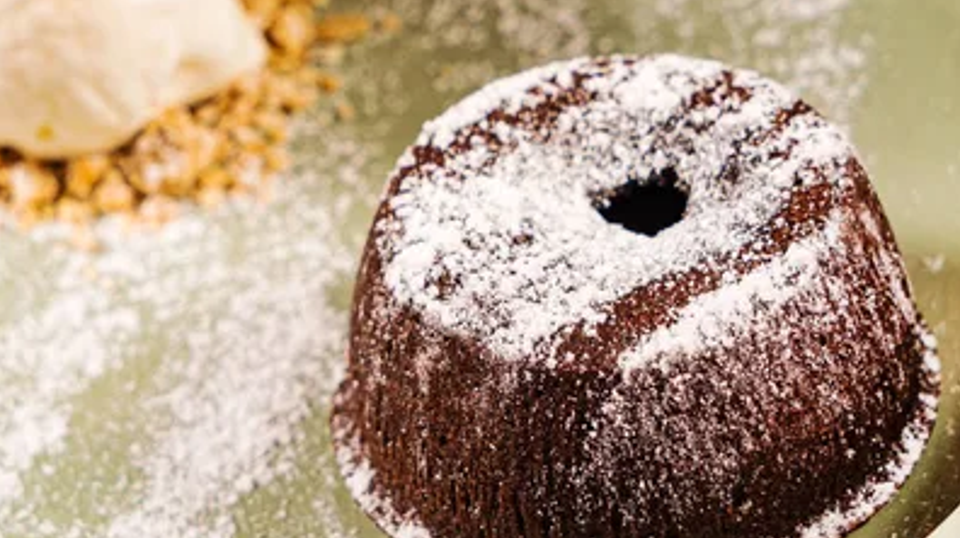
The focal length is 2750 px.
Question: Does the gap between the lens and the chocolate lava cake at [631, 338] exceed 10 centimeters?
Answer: yes

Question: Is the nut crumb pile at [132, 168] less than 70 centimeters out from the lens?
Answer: yes

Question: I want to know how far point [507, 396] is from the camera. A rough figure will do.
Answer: 32 centimeters

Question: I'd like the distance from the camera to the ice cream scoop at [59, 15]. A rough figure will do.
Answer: 39 centimeters

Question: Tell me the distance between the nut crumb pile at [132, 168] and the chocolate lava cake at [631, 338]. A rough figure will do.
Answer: 11 centimeters

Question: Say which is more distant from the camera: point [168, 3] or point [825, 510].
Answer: point [168, 3]

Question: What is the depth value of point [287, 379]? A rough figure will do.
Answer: 37 centimeters

